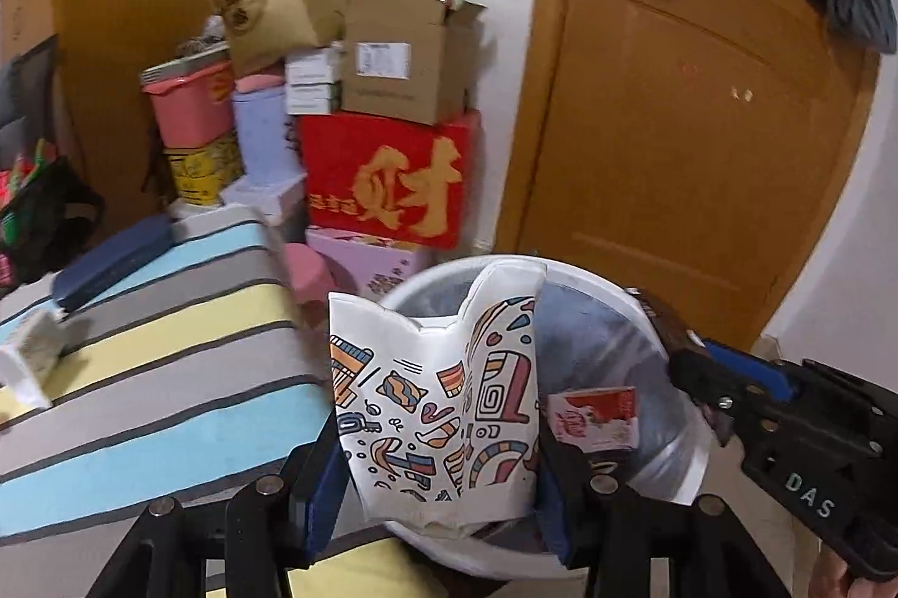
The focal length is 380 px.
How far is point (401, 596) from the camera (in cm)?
13.3
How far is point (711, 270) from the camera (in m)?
0.830
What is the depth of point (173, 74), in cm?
58.9
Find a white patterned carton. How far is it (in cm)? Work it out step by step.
Location: (444, 392)
Edge pixels: (333, 386), (537, 397)
Span in pixels = √((537 − 333)² + (397 − 386)²) = 204 px
Real span ≈ 5.2 cm
Distance = focal length × real span ÷ span in pixels = 380 × 5.2 ÷ 204 = 9.7 cm
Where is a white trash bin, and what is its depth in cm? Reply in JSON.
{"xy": [685, 473], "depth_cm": 17.2}
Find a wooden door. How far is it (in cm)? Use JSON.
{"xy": [691, 126], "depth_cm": 62.4}
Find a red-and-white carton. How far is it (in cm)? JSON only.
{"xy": [595, 414], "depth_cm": 26.5}
